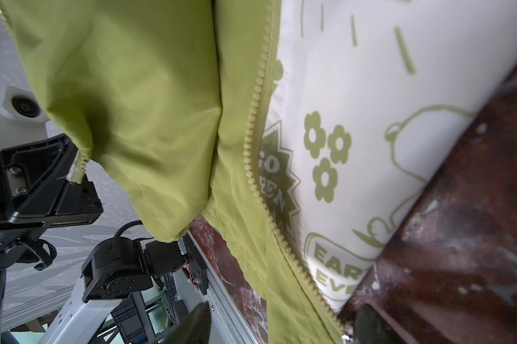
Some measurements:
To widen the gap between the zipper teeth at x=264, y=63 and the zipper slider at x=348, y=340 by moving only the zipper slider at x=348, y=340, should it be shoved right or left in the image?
right
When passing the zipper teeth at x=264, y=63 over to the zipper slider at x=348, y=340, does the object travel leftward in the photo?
no
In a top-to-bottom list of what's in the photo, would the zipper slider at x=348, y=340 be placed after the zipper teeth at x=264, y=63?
yes
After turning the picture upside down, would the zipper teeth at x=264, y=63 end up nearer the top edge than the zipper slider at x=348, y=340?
no
